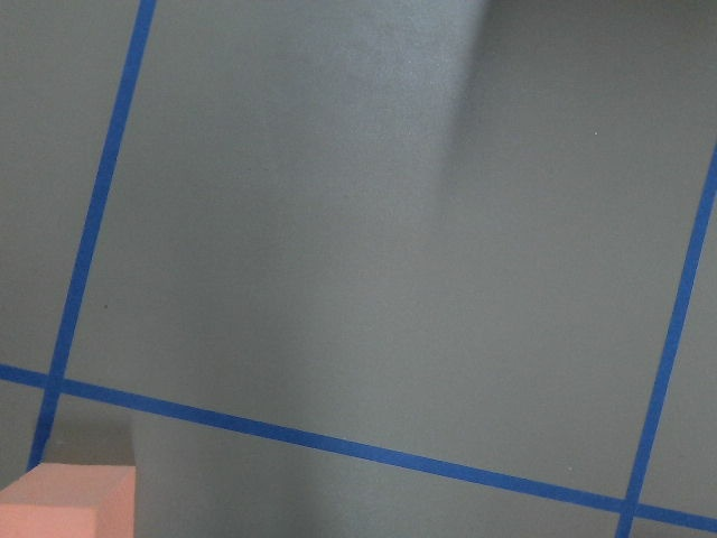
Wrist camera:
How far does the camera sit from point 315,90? 0.343 metres.
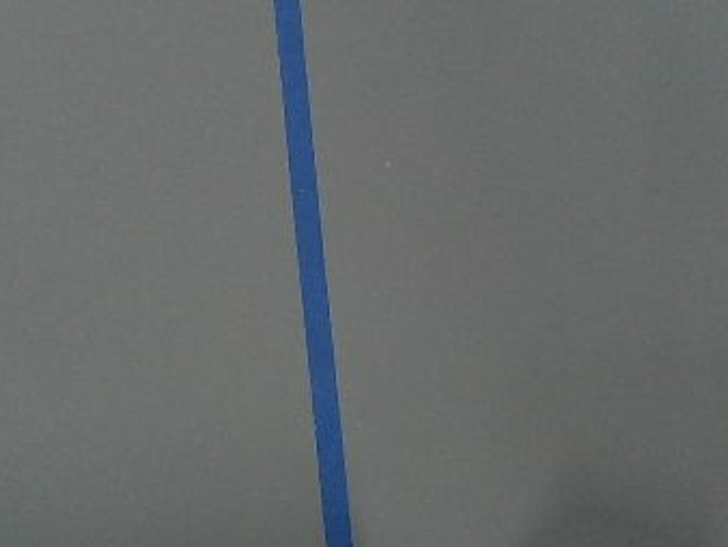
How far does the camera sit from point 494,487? 0.372 metres.
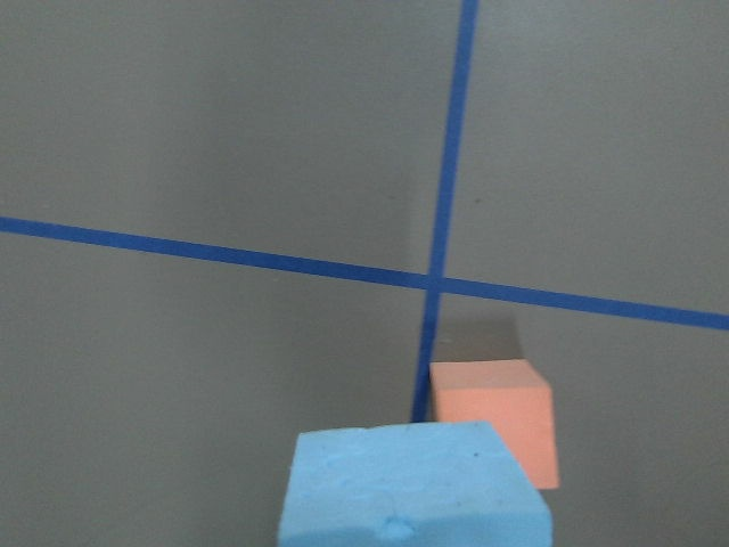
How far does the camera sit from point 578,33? 0.318 metres.
